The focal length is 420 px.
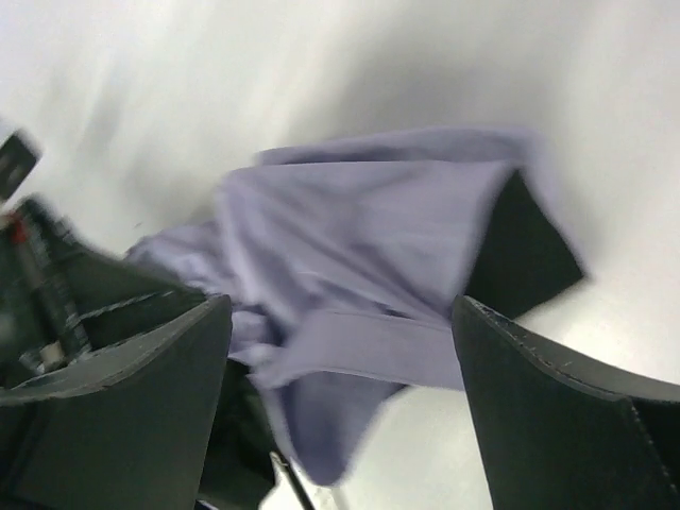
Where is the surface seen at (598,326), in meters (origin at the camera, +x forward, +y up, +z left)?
(0.252, -0.046, -0.153)

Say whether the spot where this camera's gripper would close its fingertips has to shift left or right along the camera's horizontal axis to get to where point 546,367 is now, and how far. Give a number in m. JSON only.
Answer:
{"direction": "right", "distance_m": 0.041}

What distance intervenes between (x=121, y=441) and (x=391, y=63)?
274 millimetres

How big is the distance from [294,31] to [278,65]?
1.02 inches

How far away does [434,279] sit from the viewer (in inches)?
9.77

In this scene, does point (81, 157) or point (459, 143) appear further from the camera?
point (81, 157)

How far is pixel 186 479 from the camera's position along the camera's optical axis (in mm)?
106

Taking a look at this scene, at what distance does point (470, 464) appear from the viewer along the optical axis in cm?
28.1

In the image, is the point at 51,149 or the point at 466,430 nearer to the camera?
the point at 466,430

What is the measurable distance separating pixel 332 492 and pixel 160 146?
0.309m

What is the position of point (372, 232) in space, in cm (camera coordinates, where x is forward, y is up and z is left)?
(25.8, 1.2, -1.5)

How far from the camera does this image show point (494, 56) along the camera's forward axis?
0.265 m

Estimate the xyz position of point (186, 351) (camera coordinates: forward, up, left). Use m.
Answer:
(0.106, -0.026, 0.042)

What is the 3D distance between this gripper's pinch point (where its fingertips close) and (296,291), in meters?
0.117

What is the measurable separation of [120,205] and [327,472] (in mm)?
277

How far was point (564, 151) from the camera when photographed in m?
0.255

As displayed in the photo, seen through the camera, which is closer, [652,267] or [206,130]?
[652,267]

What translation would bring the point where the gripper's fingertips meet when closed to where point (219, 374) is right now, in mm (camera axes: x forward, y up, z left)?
(-17, -23, 40)

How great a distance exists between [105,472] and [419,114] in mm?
265

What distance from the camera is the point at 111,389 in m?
0.073

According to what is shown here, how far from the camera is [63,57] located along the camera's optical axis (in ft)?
1.216

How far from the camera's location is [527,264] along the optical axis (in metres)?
0.248

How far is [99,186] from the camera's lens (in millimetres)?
365

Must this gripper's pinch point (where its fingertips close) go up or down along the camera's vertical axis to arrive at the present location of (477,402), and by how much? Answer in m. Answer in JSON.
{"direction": "down", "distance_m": 0.028}

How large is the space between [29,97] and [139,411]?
438 millimetres
